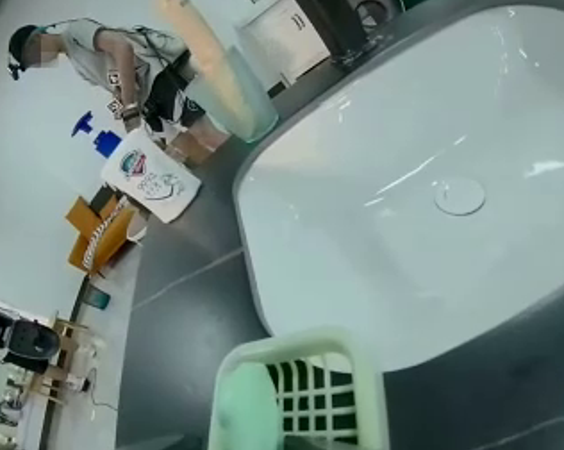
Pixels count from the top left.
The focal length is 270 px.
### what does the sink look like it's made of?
white glazed ceramic

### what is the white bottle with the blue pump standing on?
the dark countertop

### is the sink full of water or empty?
the sink looks empty.

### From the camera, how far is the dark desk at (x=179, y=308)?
Somewhere near 224mm.

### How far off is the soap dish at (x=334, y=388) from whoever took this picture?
Estimated at 96mm.

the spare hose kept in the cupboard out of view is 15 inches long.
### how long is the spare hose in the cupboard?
15 inches

